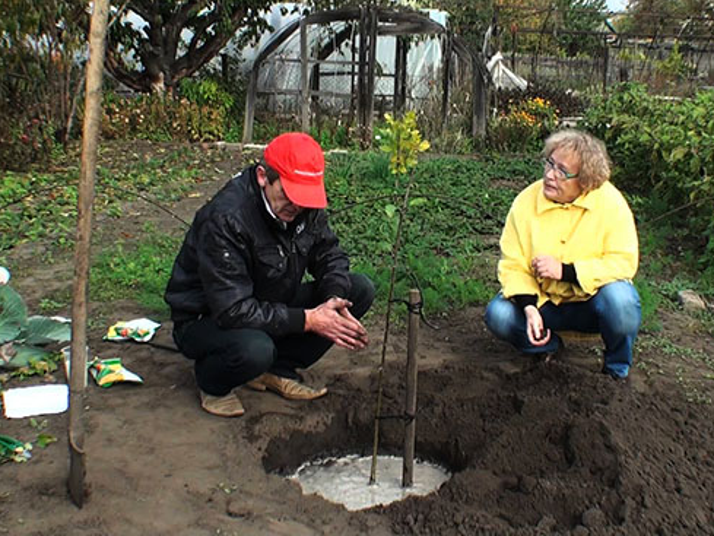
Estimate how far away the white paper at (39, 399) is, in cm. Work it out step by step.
Opposite edges: (2, 404), (68, 397)
Actual span ≈ 28.9 cm
Span in the image = sqrt((68 - 2)^2 + (404 - 397)^2) = 66 px
Focal length ≈ 790 px
Distance = focal length * actual span / span in the image = 790 * 28.9 / 66 = 345.9 cm
